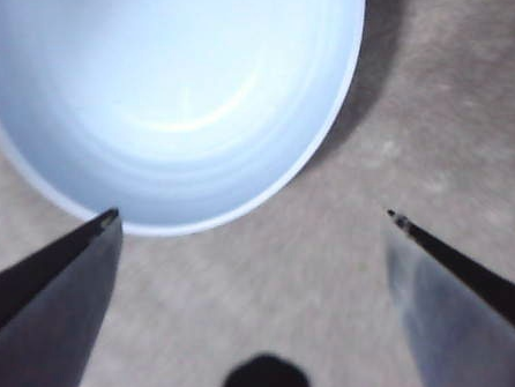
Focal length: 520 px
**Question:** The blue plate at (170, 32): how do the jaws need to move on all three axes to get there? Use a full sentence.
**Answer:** Seen from the gripper's frame, the fingertips reach the blue plate at (170, 32) by moving 4.2 cm to the left, 2.3 cm up and 13.0 cm forward.

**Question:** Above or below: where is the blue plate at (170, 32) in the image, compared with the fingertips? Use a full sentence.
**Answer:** The blue plate at (170, 32) appears above the fingertips in the image.

